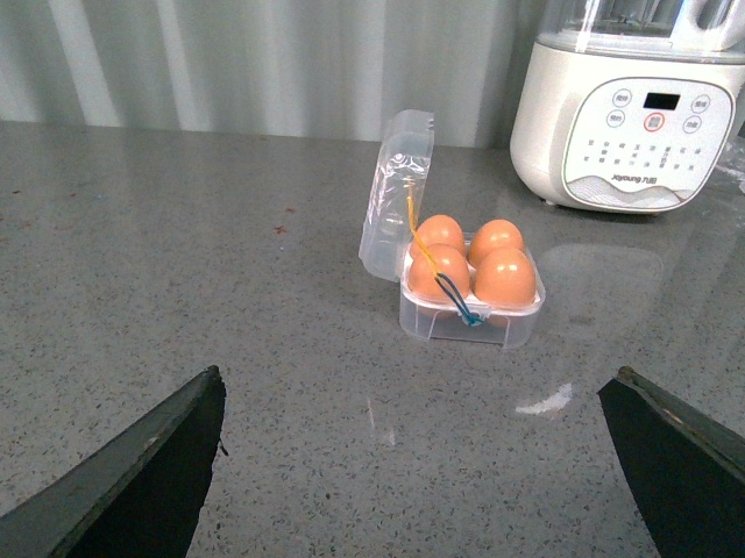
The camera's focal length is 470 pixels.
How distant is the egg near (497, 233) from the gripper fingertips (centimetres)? 26.1 cm
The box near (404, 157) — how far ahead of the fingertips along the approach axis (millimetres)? 208 mm
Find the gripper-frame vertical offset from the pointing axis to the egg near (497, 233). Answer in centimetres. down by 6.8 cm
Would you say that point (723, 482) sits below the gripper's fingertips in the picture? yes
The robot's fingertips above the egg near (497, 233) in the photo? no
